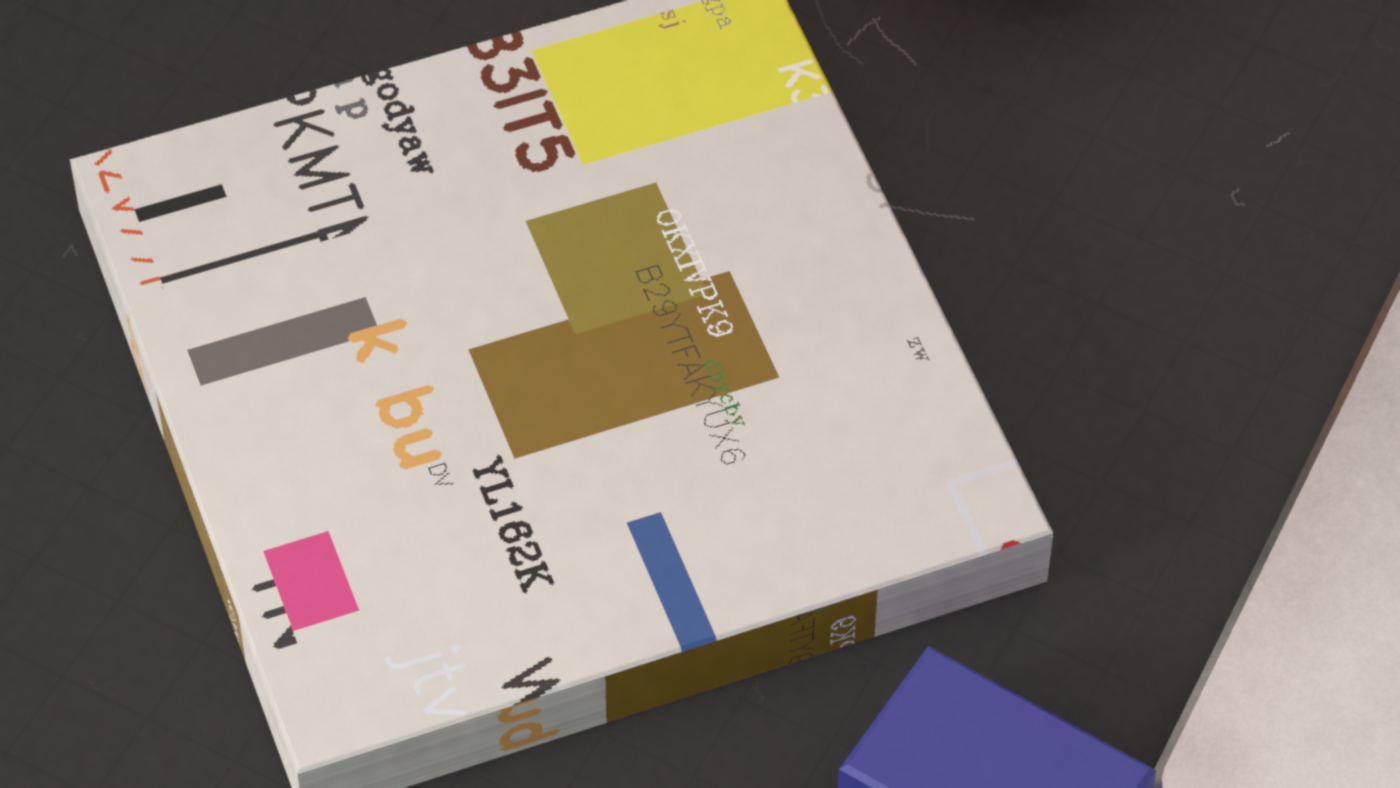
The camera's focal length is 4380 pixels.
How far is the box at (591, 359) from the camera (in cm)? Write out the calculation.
Physical span ≈ 16.6 cm
Opposite edges: (183, 490), (914, 256)
Span in the image = √((914 − 183)² + (490 − 256)²) = 768 px
Depth = focal length × physical span ÷ span in the image = 4380 × 16.6 ÷ 768 = 94.7 cm
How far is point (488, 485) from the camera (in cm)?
91.4
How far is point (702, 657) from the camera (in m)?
0.897
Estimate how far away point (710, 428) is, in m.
0.922
